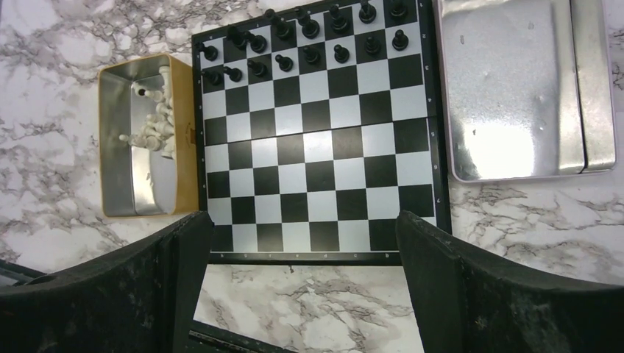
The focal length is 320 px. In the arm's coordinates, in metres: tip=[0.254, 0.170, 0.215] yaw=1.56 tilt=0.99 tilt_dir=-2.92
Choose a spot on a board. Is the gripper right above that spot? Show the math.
Board: at (321, 132)
Where the gripper would land: (369, 210)
Gap right in the picture ≈ -0.047 m
Gap up in the picture ≈ 0.081 m
Picture right, in the arm's axes = (cos(yaw), sin(yaw)) = (cos(1.56), sin(1.56)) = (0.011, 1.000)
Picture up, in the arm's axes = (-sin(yaw), cos(yaw)) = (-1.000, 0.011)
Move = gap right * picture right + gap up * picture up = -0.047 * (0.011, 1.000) + 0.081 * (-1.000, 0.011) = (-0.082, -0.046) m
Target = tip + move = (0.254, 0.170) + (-0.082, -0.046) = (0.172, 0.124) m
Length of the move = sqrt((-0.082)^2 + (-0.046)^2) = 0.094 m
Lined up (within 0.02 m)? 0.094 >= 0.02, so no
